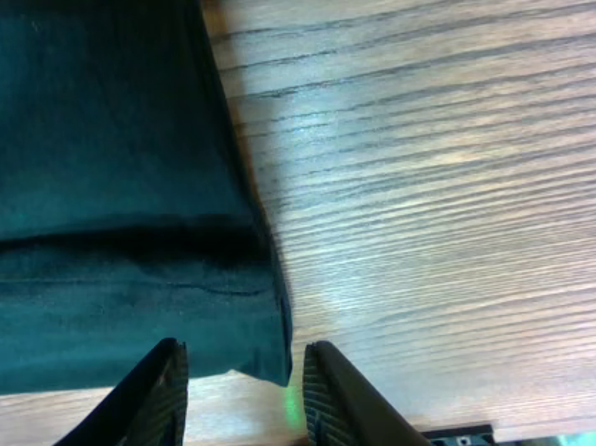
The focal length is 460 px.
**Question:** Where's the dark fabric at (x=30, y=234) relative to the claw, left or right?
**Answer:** Left, that's it.

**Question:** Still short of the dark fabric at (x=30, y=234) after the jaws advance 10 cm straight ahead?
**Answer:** No.

